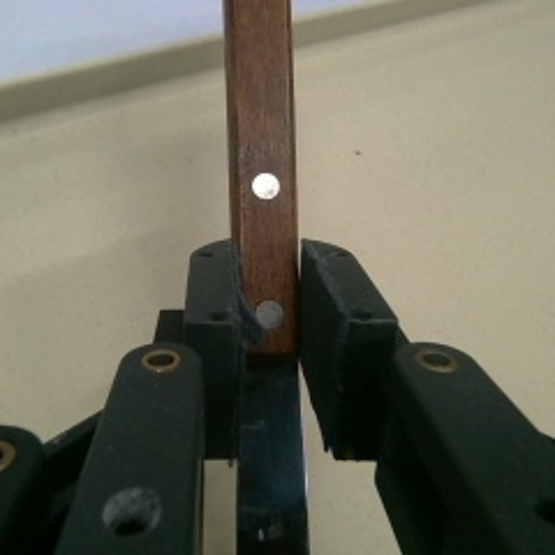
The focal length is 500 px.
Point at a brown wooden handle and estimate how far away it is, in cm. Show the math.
Position in the image: (274, 163)
Endpoints: (229, 179), (294, 176)
Span in pixels = sqrt((294 - 229)**2 + (179 - 176)**2) = 65 px
Physical span ~ 1.3 cm
Distance from the camera = focal length * physical span / span in pixels = 500 * 1.3 / 65 = 10.0 cm
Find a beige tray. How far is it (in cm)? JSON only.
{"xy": [505, 116], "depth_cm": 21.2}
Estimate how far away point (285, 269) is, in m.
0.101
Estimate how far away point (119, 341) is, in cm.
12.8
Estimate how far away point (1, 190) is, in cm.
13.3
